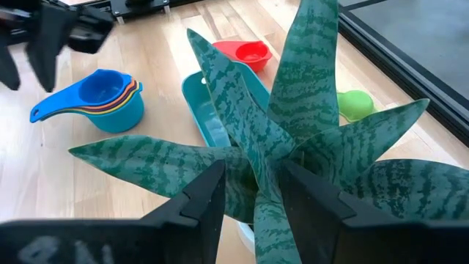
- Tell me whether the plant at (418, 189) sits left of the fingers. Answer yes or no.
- No.
